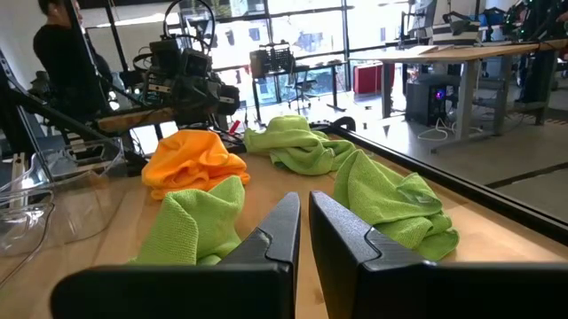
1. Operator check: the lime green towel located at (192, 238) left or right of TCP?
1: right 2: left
2: left
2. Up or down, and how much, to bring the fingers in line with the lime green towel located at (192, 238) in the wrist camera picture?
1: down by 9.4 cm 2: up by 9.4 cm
1: down by 9.4 cm
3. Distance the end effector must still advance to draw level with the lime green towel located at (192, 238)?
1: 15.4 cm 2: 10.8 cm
2: 10.8 cm
